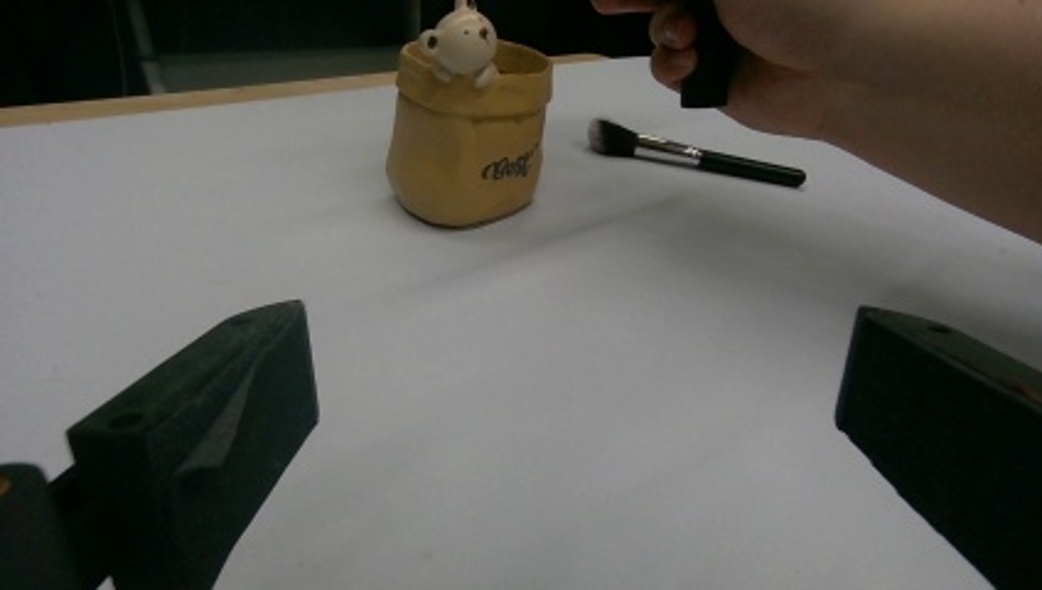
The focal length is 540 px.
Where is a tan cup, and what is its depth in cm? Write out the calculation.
Location: (465, 156)
Opposite edges: (396, 124), (540, 142)
Size in pixels = sqrt((540 - 396)^2 + (142 - 124)^2) = 145 px
Physical size: about 7.3 cm
Distance from the camera = focal length * physical size / size in pixels = 540 * 7.3 / 145 = 27.2 cm
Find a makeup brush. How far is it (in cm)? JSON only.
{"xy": [613, 141], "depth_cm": 37.3}
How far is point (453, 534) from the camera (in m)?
0.149
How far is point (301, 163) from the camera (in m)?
0.322
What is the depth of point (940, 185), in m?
0.232
